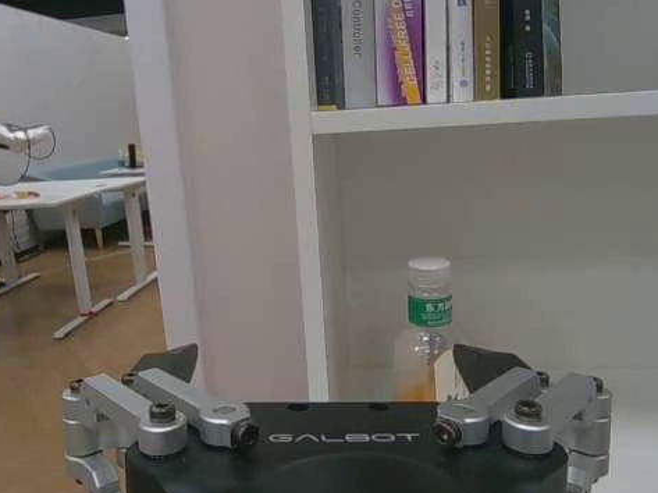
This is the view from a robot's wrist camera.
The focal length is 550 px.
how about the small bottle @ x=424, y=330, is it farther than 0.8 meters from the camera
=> no
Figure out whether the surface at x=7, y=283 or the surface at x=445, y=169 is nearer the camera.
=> the surface at x=445, y=169
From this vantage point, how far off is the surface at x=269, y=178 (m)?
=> 0.732 meters
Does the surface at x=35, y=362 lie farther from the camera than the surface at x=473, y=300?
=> yes
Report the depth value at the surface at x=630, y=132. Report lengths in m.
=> 0.669 meters
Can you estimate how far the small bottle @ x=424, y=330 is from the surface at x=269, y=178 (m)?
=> 0.316 meters
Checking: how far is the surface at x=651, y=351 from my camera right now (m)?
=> 0.731 meters
